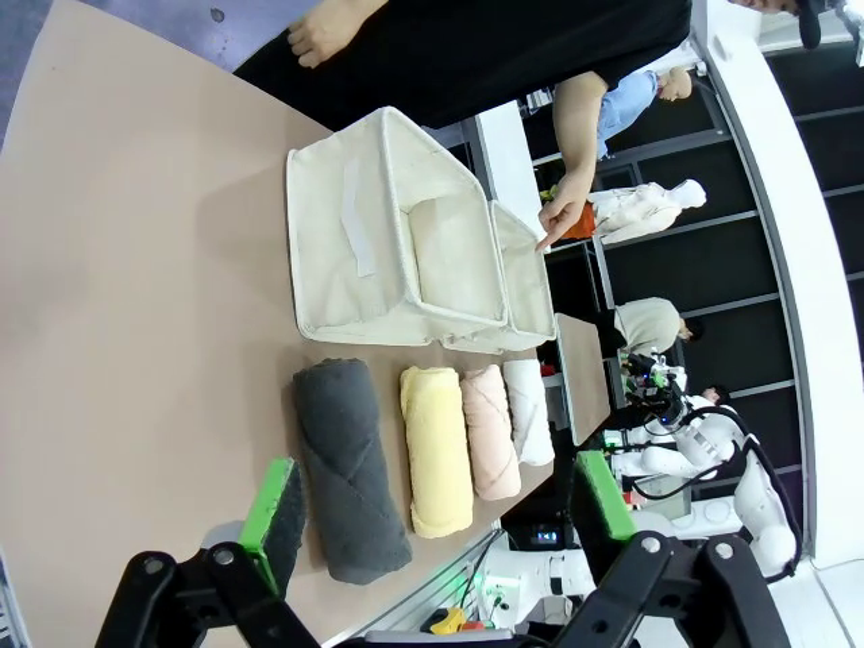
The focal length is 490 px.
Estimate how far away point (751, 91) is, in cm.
357.3
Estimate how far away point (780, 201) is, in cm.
347.6
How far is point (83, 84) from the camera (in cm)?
28.5
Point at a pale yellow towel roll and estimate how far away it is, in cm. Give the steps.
Position in the image: (442, 505)
Endpoints: (429, 368), (445, 535)
Span in the image = √((445 - 429)² + (535 - 368)²) = 168 px
Real span ≈ 20.8 cm
Depth = focal length × real span / span in the image = 490 × 20.8 / 168 = 60.7 cm
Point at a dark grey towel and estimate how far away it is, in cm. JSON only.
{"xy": [361, 529], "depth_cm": 40.8}
